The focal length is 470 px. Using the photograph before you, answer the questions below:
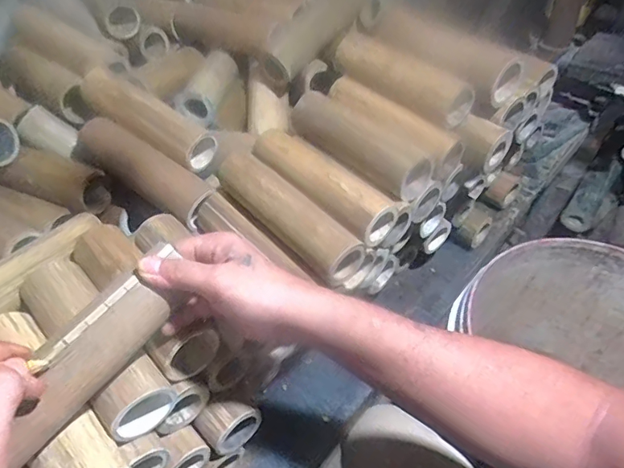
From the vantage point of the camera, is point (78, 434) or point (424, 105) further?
point (424, 105)

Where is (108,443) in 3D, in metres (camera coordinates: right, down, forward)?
(-0.152, 0.157, 0.349)

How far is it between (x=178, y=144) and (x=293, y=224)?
0.180 metres

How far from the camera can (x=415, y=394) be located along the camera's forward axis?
1.138ft

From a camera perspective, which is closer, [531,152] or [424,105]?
[424,105]

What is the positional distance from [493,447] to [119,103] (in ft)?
1.687

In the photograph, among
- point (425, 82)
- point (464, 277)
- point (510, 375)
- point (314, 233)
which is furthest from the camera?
point (464, 277)

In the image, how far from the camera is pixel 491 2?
0.792 meters

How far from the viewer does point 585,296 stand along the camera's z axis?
815 mm

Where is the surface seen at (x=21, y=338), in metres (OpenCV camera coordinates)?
(-0.244, 0.088, 0.393)

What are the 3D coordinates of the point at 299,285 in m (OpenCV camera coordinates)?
(-0.009, 0.038, 0.352)

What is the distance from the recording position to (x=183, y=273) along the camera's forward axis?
1.095ft

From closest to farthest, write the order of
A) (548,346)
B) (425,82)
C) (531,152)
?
1. (425,82)
2. (531,152)
3. (548,346)

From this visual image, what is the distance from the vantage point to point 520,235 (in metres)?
1.269

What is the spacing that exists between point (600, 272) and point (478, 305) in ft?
0.687

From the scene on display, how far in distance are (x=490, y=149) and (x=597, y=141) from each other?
665mm

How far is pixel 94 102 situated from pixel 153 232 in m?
0.212

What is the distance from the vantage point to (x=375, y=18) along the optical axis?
55.9 cm

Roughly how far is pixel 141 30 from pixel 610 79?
0.783 metres

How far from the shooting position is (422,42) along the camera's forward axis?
19.76 inches

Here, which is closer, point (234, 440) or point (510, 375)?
point (510, 375)

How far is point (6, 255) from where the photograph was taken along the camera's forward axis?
48.3 cm

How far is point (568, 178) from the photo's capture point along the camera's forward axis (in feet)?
3.729
